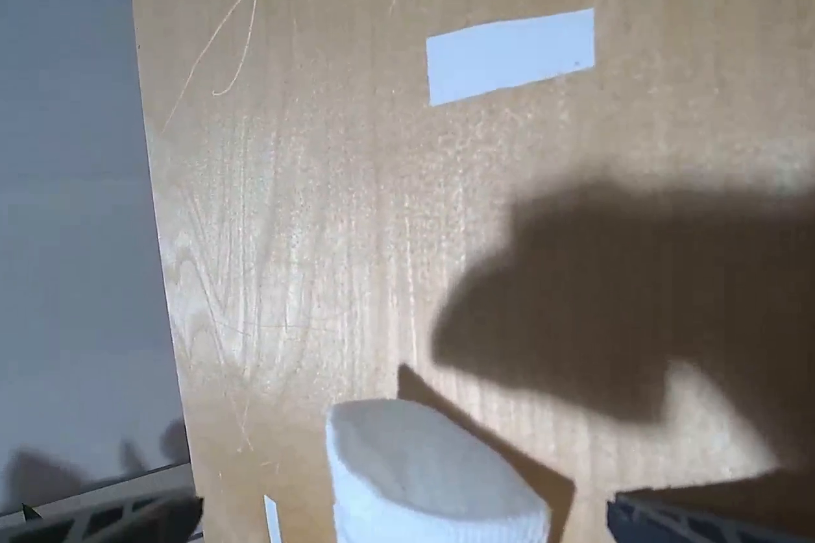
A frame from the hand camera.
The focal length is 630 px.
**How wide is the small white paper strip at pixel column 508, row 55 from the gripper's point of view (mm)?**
About 13 millimetres across.

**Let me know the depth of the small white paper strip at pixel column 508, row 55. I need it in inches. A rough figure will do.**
I'd estimate 5 inches.

